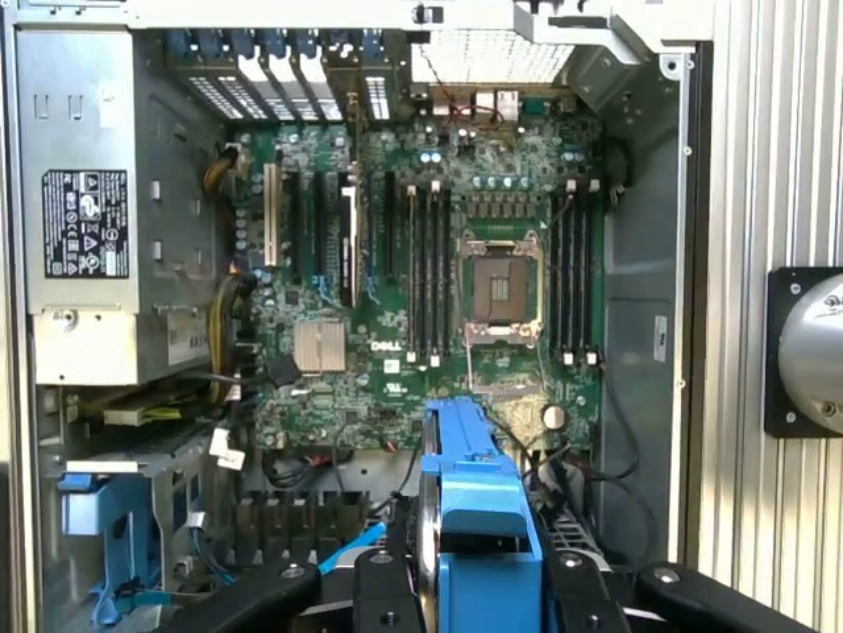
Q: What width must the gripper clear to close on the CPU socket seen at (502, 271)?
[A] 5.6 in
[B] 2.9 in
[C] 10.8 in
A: [B]
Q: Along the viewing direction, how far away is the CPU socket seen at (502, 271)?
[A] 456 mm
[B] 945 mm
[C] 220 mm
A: [A]
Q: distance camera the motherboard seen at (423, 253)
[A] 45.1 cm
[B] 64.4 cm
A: [A]
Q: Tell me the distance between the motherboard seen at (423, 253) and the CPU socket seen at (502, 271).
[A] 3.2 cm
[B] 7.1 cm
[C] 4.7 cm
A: [B]
